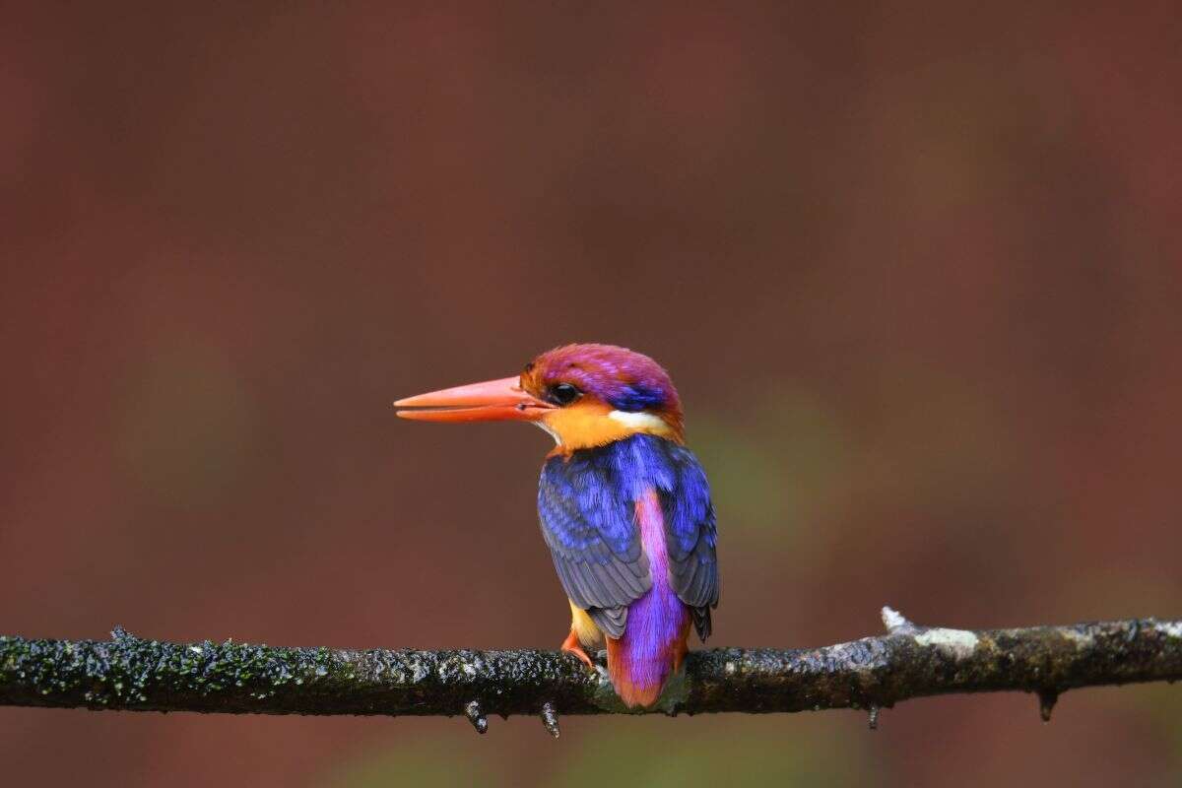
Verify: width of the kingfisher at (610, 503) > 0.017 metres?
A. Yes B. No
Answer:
A
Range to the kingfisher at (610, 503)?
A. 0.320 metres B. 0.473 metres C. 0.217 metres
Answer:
B
